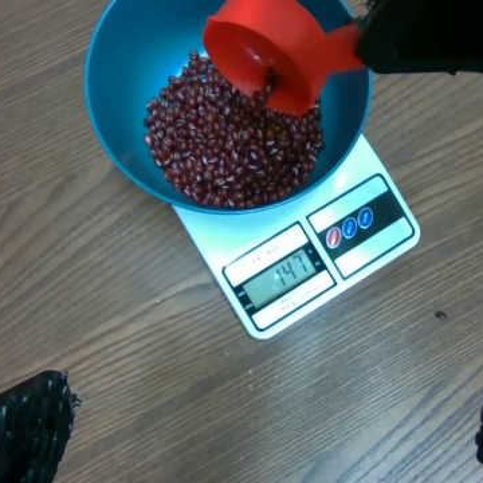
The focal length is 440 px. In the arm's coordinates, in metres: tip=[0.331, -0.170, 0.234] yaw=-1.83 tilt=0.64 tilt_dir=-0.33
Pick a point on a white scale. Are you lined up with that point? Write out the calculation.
White scale: at (287, 254)
Going straight down, the gripper lands at: (265, 344)
Gap right in the image ≈ 0.015 m
Gap up in the image ≈ 0.066 m
Image right, in the arm's axes = (cos(yaw), sin(yaw)) = (cos(-1.83), sin(-1.83)) = (-0.256, -0.967)
Image up, in the arm's axes = (-sin(yaw), cos(yaw)) = (0.967, -0.256)
Move = gap right × image right + gap up × image up = 0.015 × (-0.256, -0.967) + 0.066 × (0.967, -0.256) = (0.060, -0.031) m
New position = tip + move = (0.331, -0.170) + (0.060, -0.031) = (0.391, -0.201) m
Distance to move = √(0.060² + (-0.031)²) = 0.068 m
Lined up (within 0.02 m)? 0.068 ≥ 0.02, so no
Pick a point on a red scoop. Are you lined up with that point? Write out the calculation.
Red scoop: at (263, 35)
Going straight down, the gripper lands at: (265, 344)
Gap right in the image ≈ -0.006 m
Gap up in the image ≈ 0.138 m
Image right, in the arm's axes = (cos(yaw), sin(yaw)) = (cos(-1.83), sin(-1.83)) = (-0.256, -0.967)
Image up, in the arm's axes = (-sin(yaw), cos(yaw)) = (0.967, -0.256)
Move = gap right × image right + gap up × image up = -0.006 × (-0.256, -0.967) + 0.138 × (0.967, -0.256) = (0.135, -0.030) m
New position = tip + move = (0.331, -0.170) + (0.135, -0.030) = (0.466, -0.200) m
Distance to move = √(0.135² + (-0.030)²) = 0.138 m
Lined up (within 0.02 m)? 0.138 ≥ 0.02, so no
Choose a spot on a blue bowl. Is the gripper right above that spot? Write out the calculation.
Blue bowl: at (146, 35)
Going straight down, the gripper lands at: (265, 344)
Gap right in the image ≈ -0.084 m
Gap up in the image ≈ 0.202 m
Image right, in the arm's axes = (cos(yaw), sin(yaw)) = (cos(-1.83), sin(-1.83)) = (-0.256, -0.967)
Image up, in the arm's axes = (-sin(yaw), cos(yaw)) = (0.967, -0.256)
Move = gap right × image right + gap up × image up = -0.084 × (-0.256, -0.967) + 0.202 × (0.967, -0.256) = (0.217, 0.030) m
New position = tip + move = (0.331, -0.170) + (0.217, 0.030) = (0.548, -0.140) m
Distance to move = √(0.217² + 0.030²) = 0.219 m
Lined up (within 0.02 m)? 0.219 ≥ 0.02, so no
